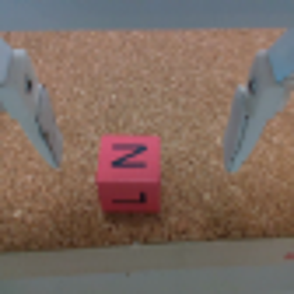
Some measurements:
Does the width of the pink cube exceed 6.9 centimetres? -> Nope.
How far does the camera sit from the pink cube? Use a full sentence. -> The distance from the camera to the pink cube is 19.5 centimetres.
